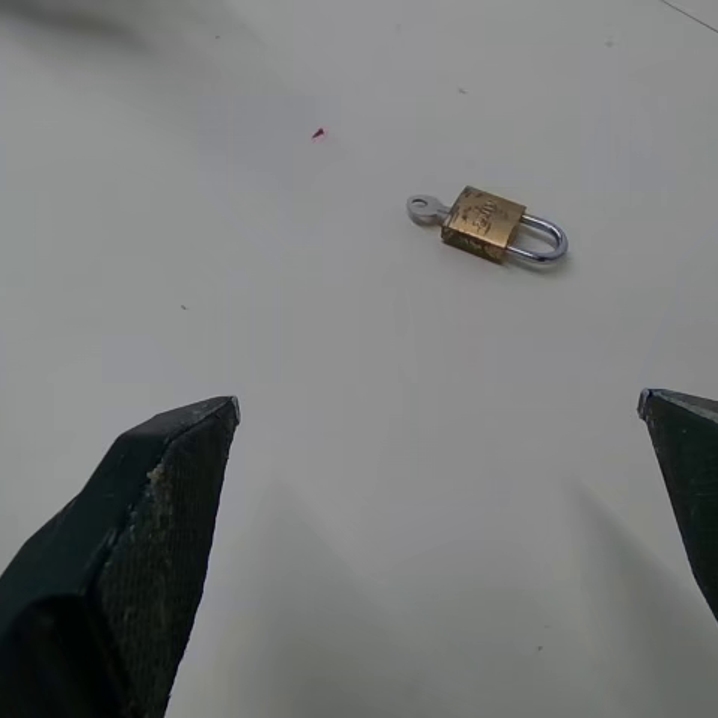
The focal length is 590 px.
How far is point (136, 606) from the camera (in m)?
0.063
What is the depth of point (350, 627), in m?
0.121
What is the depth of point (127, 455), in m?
0.071
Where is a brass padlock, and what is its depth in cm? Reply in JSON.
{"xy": [480, 225], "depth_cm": 20.5}
